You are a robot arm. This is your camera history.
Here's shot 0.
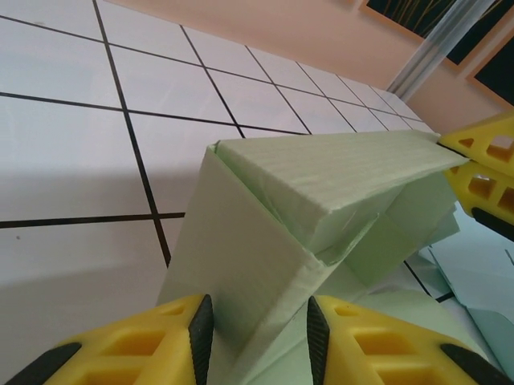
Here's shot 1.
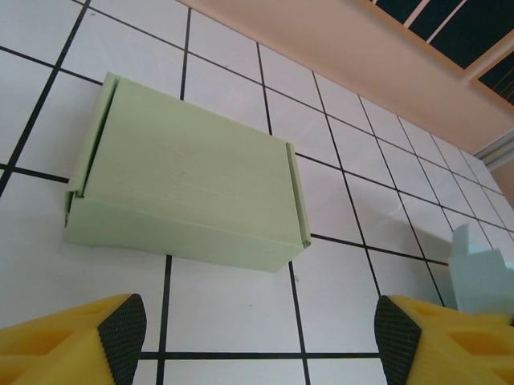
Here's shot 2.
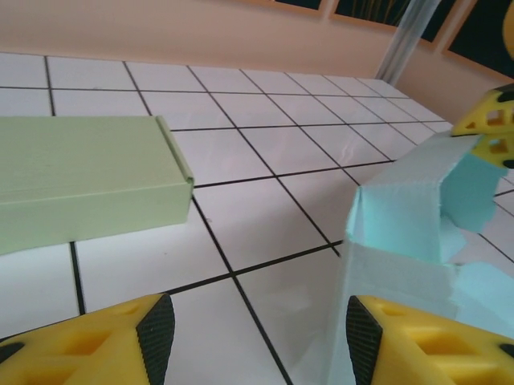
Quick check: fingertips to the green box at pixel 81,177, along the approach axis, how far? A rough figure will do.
about 0.13 meters
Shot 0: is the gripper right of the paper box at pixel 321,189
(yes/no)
no
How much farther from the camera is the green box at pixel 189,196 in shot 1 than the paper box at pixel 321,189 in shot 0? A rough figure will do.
0.12 meters
